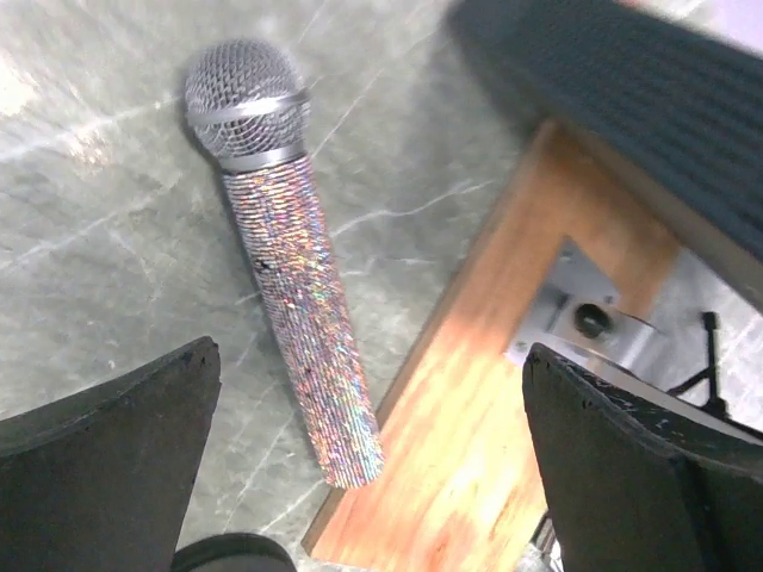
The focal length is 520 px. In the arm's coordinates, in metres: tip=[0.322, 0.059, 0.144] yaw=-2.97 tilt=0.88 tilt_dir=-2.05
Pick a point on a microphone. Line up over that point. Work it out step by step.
Microphone: pixel (247, 98)
Where the gripper would land: (222, 274)
Offset right in the picture ~ -0.002 m
Offset up in the picture ~ 0.077 m
Picture right, in the arm's axes = (cos(yaw), sin(yaw)) = (cos(-2.97), sin(-2.97)) = (-0.985, -0.171)
Picture up, in the arm's axes = (-sin(yaw), cos(yaw)) = (0.171, -0.985)
Move = offset right * picture right + offset up * picture up = -0.002 * (-0.985, -0.171) + 0.077 * (0.171, -0.985) = (0.015, -0.076) m
New position = tip + move = (0.322, 0.059) + (0.015, -0.076) = (0.337, -0.017) m
Length of the move = sqrt(0.015**2 + (-0.076)**2) = 0.077 m
Already lined up (within 0.02 m)? 0.077 >= 0.02, so no
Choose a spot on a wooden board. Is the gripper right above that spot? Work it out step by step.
Wooden board: pixel (447, 513)
Where the gripper would land: (222, 274)
Offset right in the picture ~ 0.149 m
Offset up in the picture ~ -0.194 m
Picture right, in the arm's axes = (cos(yaw), sin(yaw)) = (cos(-2.97), sin(-2.97)) = (-0.985, -0.171)
Picture up, in the arm's axes = (-sin(yaw), cos(yaw)) = (0.171, -0.985)
Move = offset right * picture right + offset up * picture up = 0.149 * (-0.985, -0.171) + (-0.194) * (0.171, -0.985) = (-0.180, 0.166) m
New position = tip + move = (0.322, 0.059) + (-0.180, 0.166) = (0.142, 0.225) m
Length of the move = sqrt((-0.180)**2 + 0.166**2) = 0.245 m
Lined up (within 0.02 m)? 0.245 >= 0.02, so no
